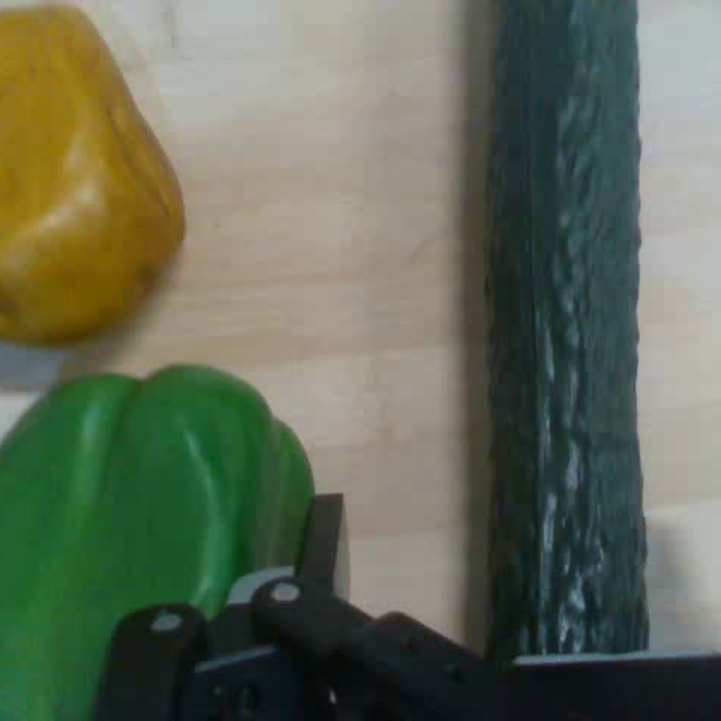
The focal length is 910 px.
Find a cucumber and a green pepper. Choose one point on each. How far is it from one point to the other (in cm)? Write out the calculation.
Cucumber: pixel (567, 332), depth ≈ 20.9 cm
Green pepper: pixel (107, 543), depth ≈ 17.9 cm
Difference in the image plane ≈ 10.5 cm
Depth difference = 20.9 - 17.9 = 3.0 cm
Straight-line distance = √(difference in the image plane² + depth difference²) = √(10.5² + 3.0²) = 10.9 cm
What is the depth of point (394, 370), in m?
0.25
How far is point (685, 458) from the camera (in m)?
0.24
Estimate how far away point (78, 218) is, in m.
0.21
